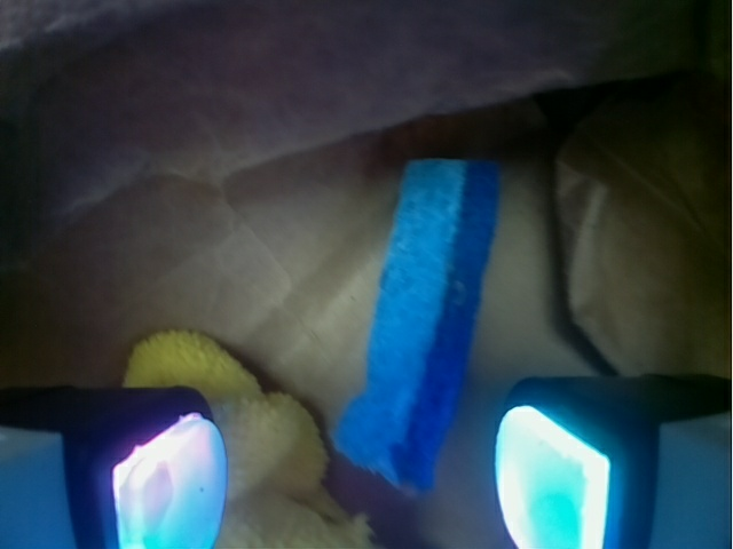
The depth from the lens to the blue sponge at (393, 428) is 3 in.
